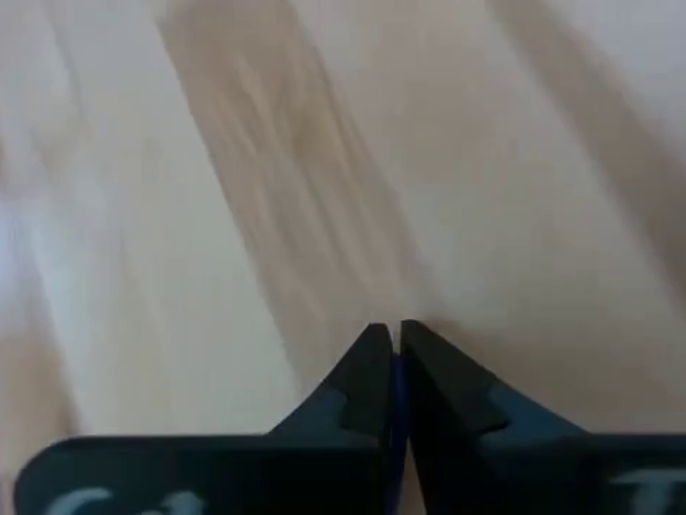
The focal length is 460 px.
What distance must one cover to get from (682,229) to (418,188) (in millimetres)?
60

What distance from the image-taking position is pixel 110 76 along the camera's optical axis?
16.0 centimetres

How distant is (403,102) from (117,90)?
0.328ft

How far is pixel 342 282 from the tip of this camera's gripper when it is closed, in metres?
0.023

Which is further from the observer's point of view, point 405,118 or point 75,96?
point 75,96

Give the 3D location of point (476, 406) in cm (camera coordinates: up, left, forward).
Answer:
(-2.1, -1.9, 6.5)

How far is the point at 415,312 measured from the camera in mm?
115

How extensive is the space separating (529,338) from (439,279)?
0.98 inches

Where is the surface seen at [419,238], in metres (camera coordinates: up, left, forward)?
(0.005, -0.019, 0.117)

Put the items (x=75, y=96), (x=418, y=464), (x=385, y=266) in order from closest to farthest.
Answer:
1. (x=418, y=464)
2. (x=385, y=266)
3. (x=75, y=96)

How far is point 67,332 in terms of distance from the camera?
15.4 cm

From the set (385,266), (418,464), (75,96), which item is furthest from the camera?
(75,96)

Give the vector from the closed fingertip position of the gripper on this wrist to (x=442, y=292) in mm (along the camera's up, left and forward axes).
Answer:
(12, -12, 5)

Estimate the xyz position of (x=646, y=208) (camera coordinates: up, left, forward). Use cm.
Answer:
(1.1, -6.8, 10.1)

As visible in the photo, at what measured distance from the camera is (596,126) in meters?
0.107

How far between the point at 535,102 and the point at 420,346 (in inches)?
2.66

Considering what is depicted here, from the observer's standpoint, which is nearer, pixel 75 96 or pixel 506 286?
pixel 506 286

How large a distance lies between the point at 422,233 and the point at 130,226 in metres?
0.094

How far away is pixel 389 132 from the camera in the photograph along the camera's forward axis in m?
0.123

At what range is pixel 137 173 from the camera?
0.496 ft

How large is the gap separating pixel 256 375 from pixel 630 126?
0.112 meters

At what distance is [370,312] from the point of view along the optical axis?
0.119m

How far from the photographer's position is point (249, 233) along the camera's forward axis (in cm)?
13.4

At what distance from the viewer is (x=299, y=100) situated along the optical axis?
133 mm

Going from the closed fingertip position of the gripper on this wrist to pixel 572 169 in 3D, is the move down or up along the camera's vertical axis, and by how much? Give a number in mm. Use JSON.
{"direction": "up", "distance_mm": 41}

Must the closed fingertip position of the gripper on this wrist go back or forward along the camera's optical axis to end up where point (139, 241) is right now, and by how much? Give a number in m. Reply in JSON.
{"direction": "forward", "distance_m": 0.039}
